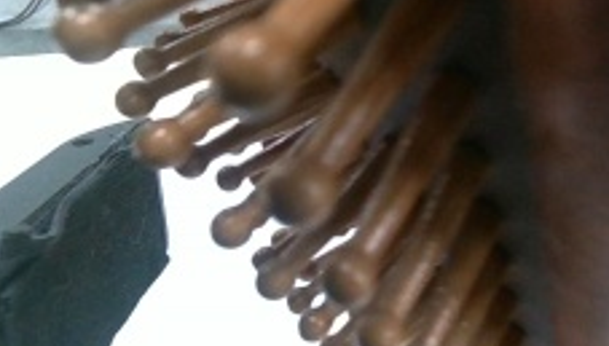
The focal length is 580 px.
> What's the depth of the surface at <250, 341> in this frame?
Measured from the camera, the surface at <250, 341> is 8.3 inches away.
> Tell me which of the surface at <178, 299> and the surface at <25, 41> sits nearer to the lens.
Of the surface at <178, 299> and the surface at <25, 41>, the shallower in depth is the surface at <178, 299>.
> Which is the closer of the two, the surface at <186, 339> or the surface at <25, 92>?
Between the surface at <186, 339> and the surface at <25, 92>, the one that comes first in depth is the surface at <186, 339>.
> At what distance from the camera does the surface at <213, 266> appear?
Seen from the camera, the surface at <213, 266> lies at a depth of 9.0 inches.
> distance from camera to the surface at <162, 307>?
The photo places the surface at <162, 307> at a depth of 8.5 inches.
